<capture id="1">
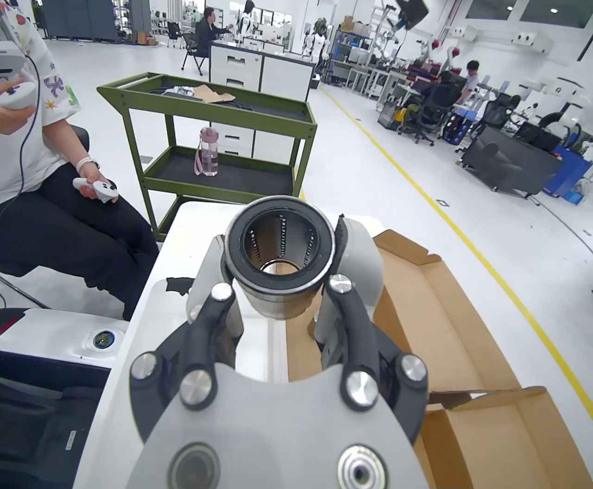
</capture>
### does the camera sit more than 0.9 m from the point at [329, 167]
Yep

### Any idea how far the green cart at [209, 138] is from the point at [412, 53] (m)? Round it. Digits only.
5.8

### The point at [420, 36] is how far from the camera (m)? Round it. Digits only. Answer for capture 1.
4.6

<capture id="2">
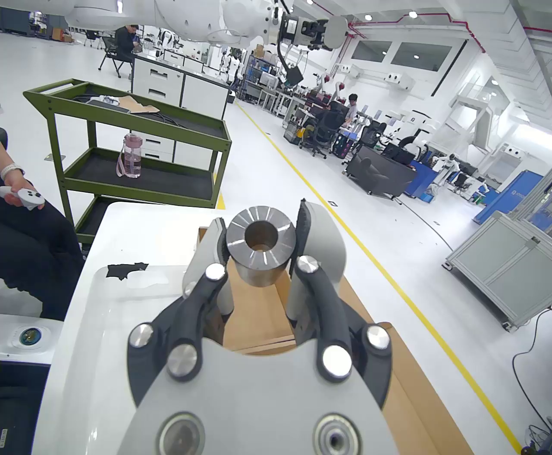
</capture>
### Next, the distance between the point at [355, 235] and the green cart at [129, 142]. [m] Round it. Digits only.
2.0

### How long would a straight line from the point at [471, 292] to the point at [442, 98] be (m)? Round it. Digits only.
4.7

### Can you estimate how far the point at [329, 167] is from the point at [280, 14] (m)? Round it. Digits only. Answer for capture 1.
4.3

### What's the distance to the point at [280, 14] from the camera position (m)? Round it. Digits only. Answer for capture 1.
4.2

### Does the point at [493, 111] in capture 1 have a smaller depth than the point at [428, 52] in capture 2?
Yep

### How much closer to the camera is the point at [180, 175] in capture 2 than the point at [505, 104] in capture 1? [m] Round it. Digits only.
1.6

